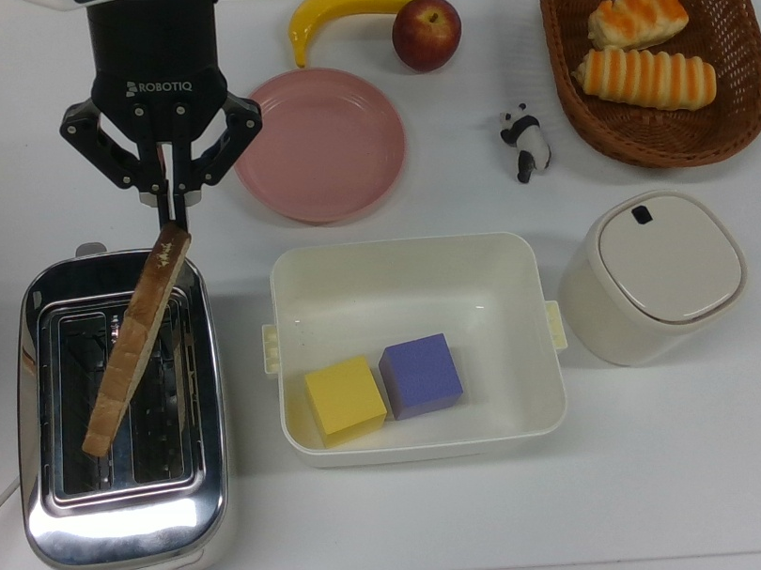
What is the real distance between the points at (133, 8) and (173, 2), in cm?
2.3
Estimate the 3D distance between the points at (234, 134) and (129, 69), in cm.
8.4
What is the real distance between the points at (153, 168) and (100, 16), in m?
0.110
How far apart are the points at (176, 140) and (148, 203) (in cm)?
5.7
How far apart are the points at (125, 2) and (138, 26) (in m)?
0.017
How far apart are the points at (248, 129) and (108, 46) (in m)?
0.102
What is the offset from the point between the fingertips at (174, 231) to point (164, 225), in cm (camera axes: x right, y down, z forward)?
-0.4, -0.4, -1.6
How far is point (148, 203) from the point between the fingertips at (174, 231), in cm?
3.2
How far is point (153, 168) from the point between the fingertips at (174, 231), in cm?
5.9
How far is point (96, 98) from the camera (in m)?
0.516
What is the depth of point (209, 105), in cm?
52.6
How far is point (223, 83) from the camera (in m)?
0.523
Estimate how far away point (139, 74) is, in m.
0.483
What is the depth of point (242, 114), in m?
0.538
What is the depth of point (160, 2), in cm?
47.1
